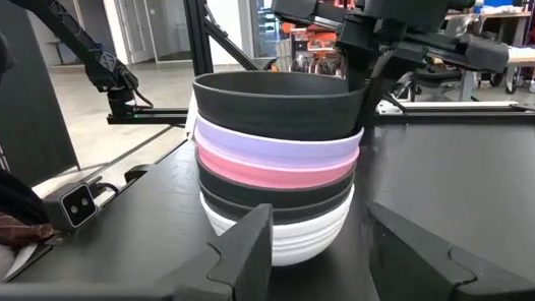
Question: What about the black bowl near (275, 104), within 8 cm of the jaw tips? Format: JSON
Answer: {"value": false}

